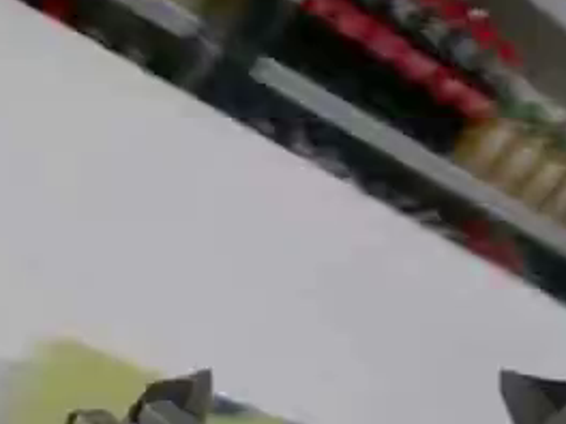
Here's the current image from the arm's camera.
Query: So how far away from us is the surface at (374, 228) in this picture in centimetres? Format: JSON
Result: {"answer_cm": 63.7}
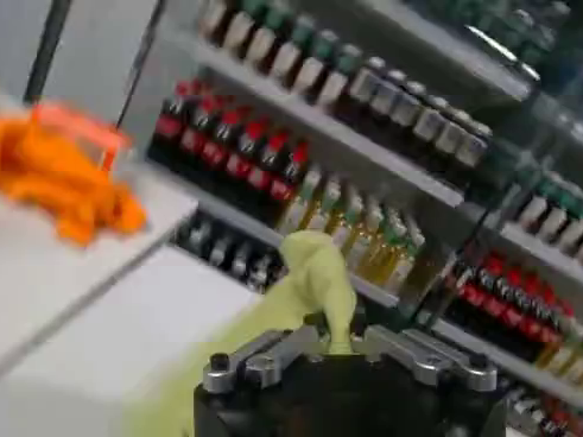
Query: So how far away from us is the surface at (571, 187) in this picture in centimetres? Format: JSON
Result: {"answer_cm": 112.9}
